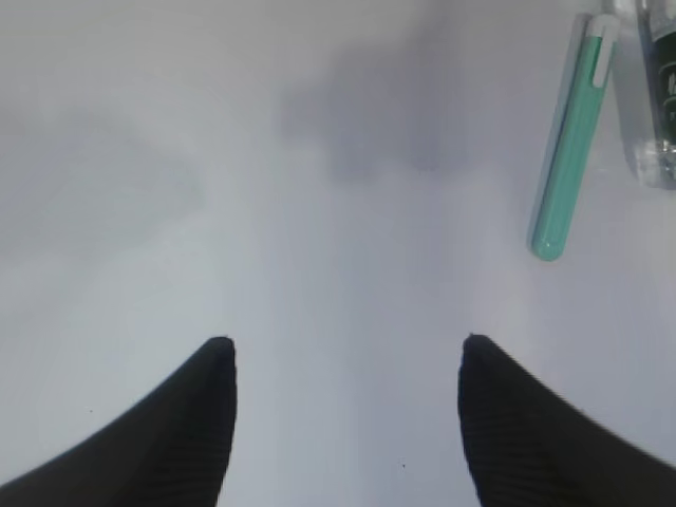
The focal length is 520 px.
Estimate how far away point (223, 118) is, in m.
0.252
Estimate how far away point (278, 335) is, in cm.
26.4
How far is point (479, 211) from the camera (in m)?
0.274
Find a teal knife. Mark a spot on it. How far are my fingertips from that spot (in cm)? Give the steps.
Where the fingertips would meet: at (349, 389), depth ≈ 12.0 cm
Teal knife: at (570, 138), depth ≈ 26.9 cm
Forward = object depth - fingertip depth = 26.9 - 12.0 = 14.9 cm
Right of the fingertips ≈ 11.7 cm
Down from the fingertips ≈ -8.5 cm
Straight-line distance = √(forward² + right² + down²) = √(14.9² + 11.7² + (-8.5)²) = 20.8 cm
